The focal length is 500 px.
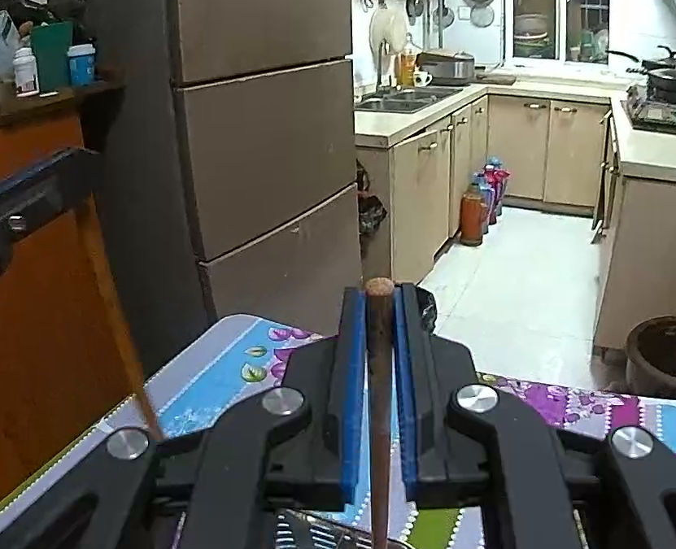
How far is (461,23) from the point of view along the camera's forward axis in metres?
3.023

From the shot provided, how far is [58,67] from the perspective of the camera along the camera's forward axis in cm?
79.8

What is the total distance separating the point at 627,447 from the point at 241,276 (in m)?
1.029

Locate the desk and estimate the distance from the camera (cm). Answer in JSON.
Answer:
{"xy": [582, 411], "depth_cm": 59.0}

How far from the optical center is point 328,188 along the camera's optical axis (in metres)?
1.250

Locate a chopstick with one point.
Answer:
(378, 418)

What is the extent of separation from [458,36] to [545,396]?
3.076m

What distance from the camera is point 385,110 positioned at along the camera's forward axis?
84.29 inches

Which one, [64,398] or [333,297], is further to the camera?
[333,297]

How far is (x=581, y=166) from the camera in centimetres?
269.4

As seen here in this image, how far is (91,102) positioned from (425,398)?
118.2cm

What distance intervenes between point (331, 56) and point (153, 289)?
2.317 ft

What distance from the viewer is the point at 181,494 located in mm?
73

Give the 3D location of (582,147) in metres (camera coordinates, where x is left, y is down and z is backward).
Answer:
(-1.440, -0.712, -2.628)

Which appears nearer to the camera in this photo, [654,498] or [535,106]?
[654,498]

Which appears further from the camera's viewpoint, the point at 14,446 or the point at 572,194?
the point at 572,194

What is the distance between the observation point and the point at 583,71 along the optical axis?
284.7 centimetres

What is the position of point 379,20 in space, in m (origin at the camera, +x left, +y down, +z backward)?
(-0.217, -1.398, -2.507)

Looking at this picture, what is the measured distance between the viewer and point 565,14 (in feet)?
9.145
